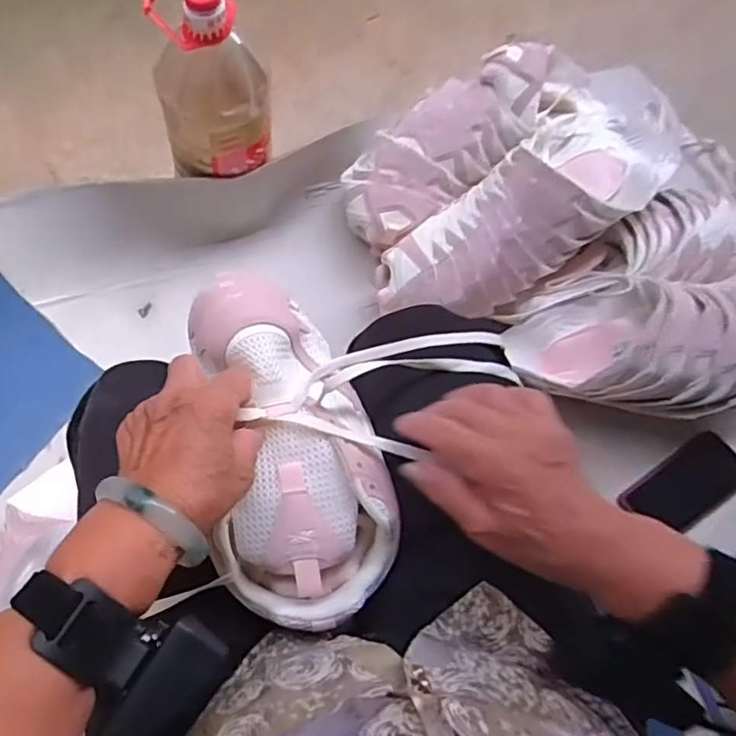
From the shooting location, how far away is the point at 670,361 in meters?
0.801

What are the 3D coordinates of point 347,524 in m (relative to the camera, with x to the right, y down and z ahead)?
(-0.018, 0.100, 0.381)

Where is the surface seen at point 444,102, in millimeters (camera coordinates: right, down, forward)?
(88, -366, 916)

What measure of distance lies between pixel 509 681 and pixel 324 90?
1.060 m

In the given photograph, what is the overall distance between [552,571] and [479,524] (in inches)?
1.64

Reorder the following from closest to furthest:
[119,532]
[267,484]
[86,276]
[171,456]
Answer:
[119,532], [171,456], [267,484], [86,276]

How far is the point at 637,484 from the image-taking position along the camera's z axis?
0.976 metres

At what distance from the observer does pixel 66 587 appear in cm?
24.1

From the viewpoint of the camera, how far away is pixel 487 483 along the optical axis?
1.132 feet

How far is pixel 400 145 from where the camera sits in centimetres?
92.9

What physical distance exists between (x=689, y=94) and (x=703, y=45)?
0.074 metres

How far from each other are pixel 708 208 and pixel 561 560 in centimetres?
75.8

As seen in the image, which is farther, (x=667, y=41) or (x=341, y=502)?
(x=667, y=41)

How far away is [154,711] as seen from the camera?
0.865 feet

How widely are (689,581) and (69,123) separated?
1.099 metres

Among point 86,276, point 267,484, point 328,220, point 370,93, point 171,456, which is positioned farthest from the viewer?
point 370,93

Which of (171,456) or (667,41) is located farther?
(667,41)

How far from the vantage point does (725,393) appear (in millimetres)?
843

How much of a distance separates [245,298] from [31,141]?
0.803 metres

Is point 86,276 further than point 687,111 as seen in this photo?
No

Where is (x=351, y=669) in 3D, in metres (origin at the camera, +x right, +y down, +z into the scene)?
(-0.013, 0.171, 0.336)

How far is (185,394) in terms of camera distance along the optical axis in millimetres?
316

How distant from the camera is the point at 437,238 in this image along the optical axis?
860 millimetres
